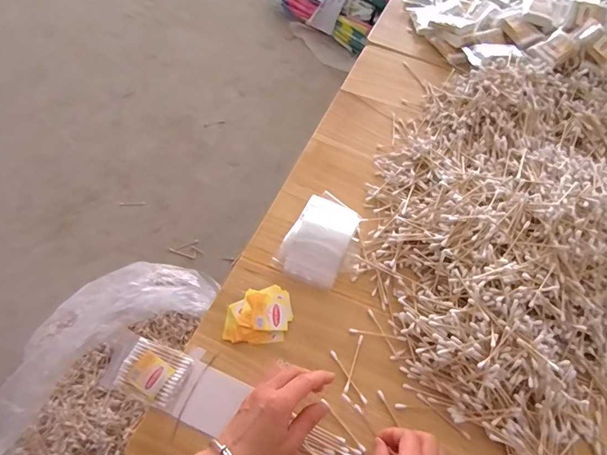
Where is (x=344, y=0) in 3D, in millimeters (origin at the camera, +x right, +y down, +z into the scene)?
(144, -787, 1433)

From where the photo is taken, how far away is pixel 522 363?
1.334ft

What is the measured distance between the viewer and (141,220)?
1.102m

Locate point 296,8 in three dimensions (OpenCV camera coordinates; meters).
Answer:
(-0.024, -0.801, 1.521)

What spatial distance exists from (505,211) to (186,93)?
1.121 m

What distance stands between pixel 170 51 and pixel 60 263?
0.783 metres

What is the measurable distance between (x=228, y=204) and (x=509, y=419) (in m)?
0.923

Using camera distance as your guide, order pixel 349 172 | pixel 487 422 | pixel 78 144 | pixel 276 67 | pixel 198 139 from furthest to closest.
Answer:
pixel 276 67 > pixel 198 139 > pixel 78 144 > pixel 349 172 > pixel 487 422

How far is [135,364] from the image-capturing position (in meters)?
0.452

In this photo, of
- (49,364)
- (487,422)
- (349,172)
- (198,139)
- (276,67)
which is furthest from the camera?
(276,67)

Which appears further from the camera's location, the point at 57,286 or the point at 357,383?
the point at 57,286

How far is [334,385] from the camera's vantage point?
444mm

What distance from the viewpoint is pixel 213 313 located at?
0.488 meters

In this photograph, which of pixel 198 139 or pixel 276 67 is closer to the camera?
pixel 198 139

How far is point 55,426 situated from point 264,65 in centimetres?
119.4

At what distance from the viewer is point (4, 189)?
1.074m

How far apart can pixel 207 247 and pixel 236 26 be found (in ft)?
2.771

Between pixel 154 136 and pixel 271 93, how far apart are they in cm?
42.0

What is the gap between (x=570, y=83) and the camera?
0.630 m

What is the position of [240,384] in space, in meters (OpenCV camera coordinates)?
(-0.072, 0.179, 0.457)

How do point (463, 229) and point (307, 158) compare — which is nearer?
point (463, 229)

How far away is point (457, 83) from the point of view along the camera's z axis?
25.63 inches

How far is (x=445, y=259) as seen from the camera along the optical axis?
0.489 meters
